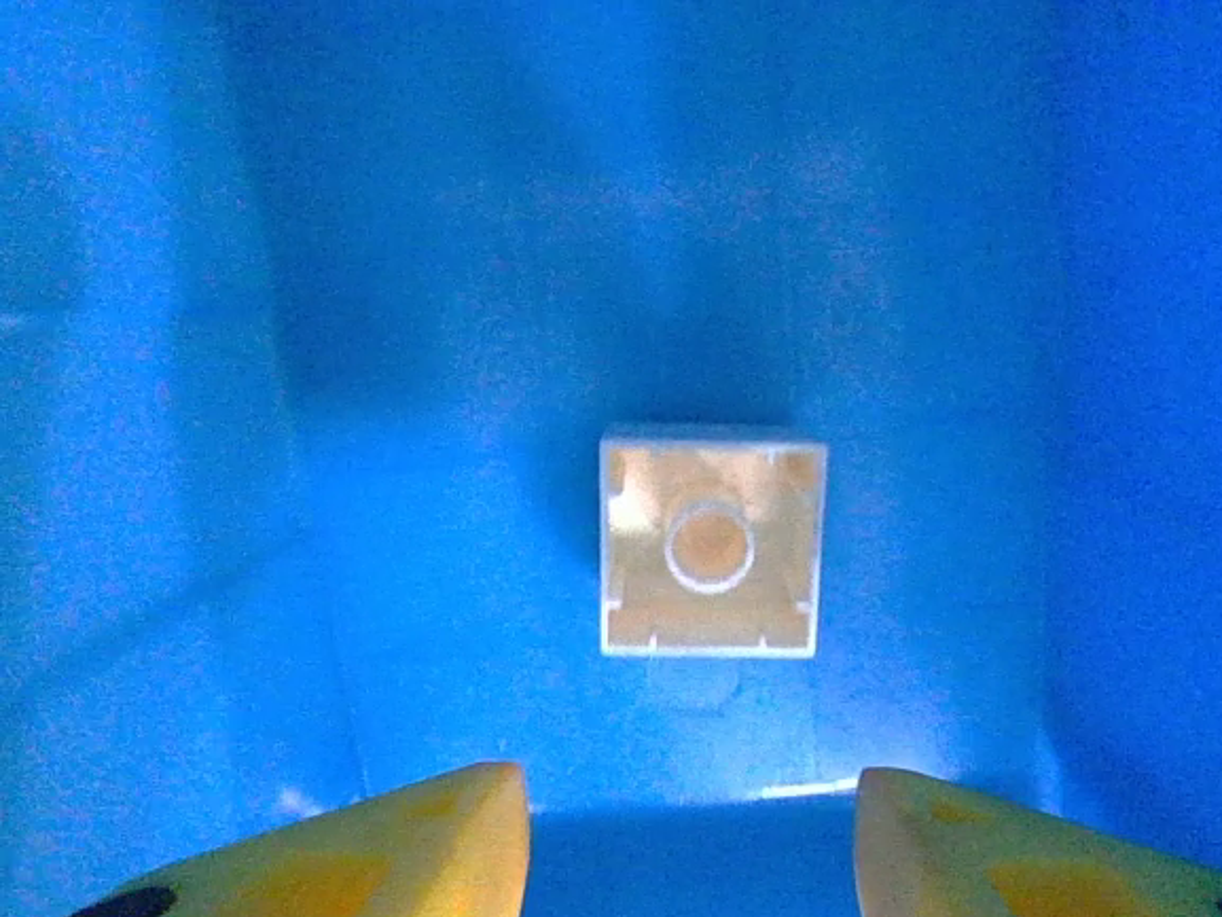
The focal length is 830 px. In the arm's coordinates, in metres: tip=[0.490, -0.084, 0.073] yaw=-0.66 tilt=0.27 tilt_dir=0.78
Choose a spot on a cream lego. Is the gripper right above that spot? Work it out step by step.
Cream lego: at (710, 543)
Going straight down, the gripper lands at: (680, 642)
Error right in the picture ≈ 0.004 m
Error up in the picture ≈ 0.024 m
Picture right, in the arm's axes = (cos(yaw), sin(yaw)) = (cos(-0.66), sin(-0.66)) = (0.790, -0.613)
Picture up, in the arm's axes = (-sin(yaw), cos(yaw)) = (0.613, 0.790)
Move = error right × picture right + error up × picture up = 0.004 × (0.790, -0.613) + 0.024 × (0.613, 0.790) = (0.018, 0.017) m
Goal = tip + move = (0.490, -0.084) + (0.018, 0.017) = (0.508, -0.067) m
Distance to move = √(0.018² + 0.017²) = 0.025 m
Lined up (within 0.02 m)? 0.025 ≥ 0.02, so no
